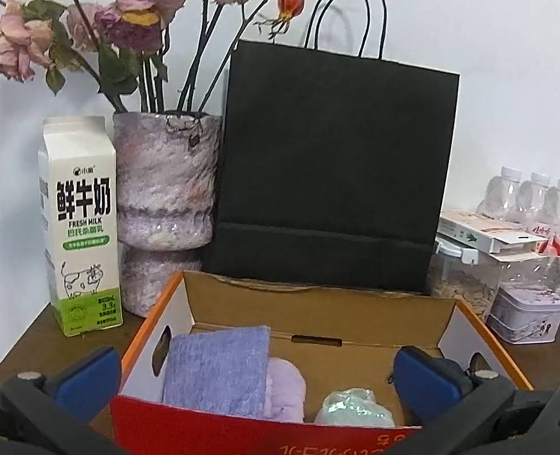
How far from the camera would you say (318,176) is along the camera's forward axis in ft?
1.480

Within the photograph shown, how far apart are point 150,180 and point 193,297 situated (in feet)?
0.452

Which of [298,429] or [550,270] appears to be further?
[550,270]

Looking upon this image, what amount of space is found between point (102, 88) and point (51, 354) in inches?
10.91

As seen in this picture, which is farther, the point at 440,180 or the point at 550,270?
the point at 550,270

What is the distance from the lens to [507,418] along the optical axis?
80 millimetres

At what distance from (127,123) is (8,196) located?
10.73 inches

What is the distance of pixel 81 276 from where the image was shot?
0.406m

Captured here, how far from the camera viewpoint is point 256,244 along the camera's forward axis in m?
0.462

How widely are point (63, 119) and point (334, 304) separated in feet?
1.146

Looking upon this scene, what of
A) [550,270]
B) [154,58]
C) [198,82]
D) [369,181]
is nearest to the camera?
[154,58]

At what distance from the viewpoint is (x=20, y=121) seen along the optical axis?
0.504 m

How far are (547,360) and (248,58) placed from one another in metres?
0.520

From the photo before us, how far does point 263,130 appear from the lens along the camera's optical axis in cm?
43.6

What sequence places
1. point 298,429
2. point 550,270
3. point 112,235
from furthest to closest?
point 550,270, point 112,235, point 298,429

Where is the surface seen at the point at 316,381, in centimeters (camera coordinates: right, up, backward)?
(3.8, -15.2, -40.3)

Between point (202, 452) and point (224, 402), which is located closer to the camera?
point (202, 452)

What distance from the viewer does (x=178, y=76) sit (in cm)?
50.8

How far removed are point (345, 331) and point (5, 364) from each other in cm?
36.8

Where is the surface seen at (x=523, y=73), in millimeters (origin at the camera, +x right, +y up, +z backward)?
(365, 233, -535)

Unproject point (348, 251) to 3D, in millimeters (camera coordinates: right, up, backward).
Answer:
(76, -26, -471)

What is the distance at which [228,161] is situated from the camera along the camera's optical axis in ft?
1.445

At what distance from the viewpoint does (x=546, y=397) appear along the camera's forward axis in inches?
3.18
